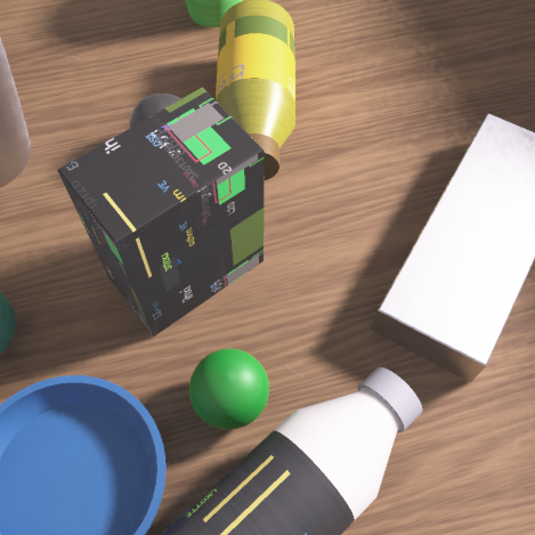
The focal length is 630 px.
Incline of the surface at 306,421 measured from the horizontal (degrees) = 40
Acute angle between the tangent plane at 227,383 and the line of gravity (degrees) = 80
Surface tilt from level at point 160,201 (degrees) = 0
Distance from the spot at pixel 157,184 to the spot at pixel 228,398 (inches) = 4.1
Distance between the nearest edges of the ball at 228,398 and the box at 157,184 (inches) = 1.4
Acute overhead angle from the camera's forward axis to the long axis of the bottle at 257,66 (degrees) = 0
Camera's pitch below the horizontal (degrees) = 62
